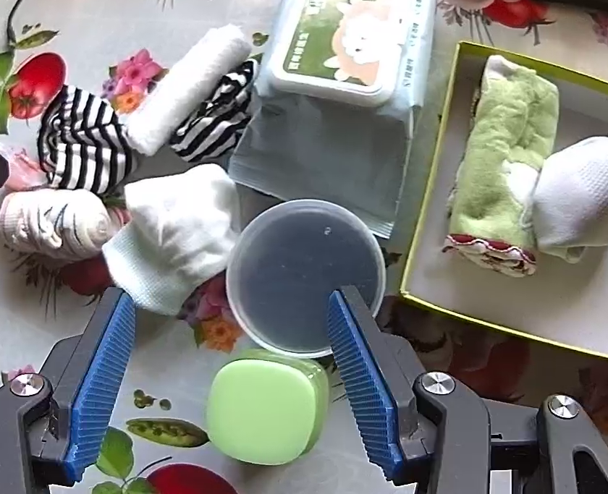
Compare the depth of the small green case at (x=266, y=411) and the rolled white towel at (x=190, y=92); which is closer to the camera? small green case
Compare the depth of the point at (x=113, y=180) and the folded green towel at (x=508, y=160); which is closer to the camera? folded green towel at (x=508, y=160)
Compare the depth of the point at (x=282, y=352) and the white cloth at (x=175, y=237); which is closer to the camera? point at (x=282, y=352)
Compare the depth of the white sock ball at (x=591, y=189) and the point at (x=291, y=184); which is closer to the camera? white sock ball at (x=591, y=189)
Compare the depth of the point at (x=501, y=363) and the point at (x=304, y=226); which is closer to the camera? point at (x=304, y=226)
Compare the depth of the point at (x=307, y=427) and the point at (x=224, y=156); which is closer to the camera? point at (x=307, y=427)
